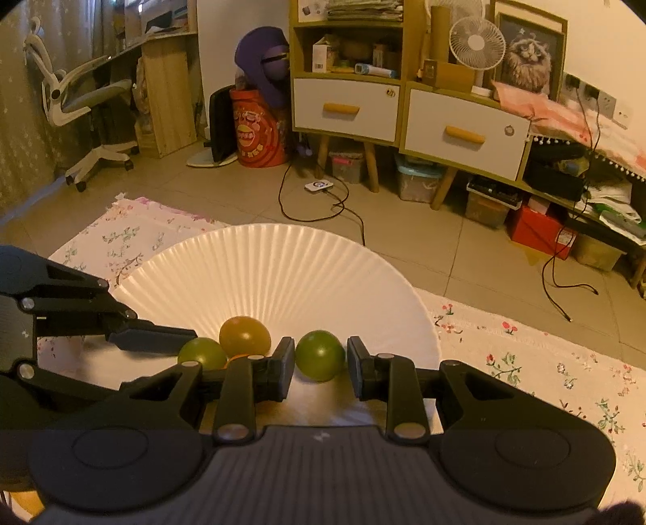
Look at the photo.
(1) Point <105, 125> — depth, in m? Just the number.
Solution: 1.349
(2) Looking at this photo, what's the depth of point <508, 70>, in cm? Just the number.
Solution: 68.4
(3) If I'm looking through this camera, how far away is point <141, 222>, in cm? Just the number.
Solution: 31.3
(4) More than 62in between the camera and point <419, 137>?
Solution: no
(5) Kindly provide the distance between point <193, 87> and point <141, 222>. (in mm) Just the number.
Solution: 1625
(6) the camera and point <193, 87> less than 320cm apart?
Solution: yes
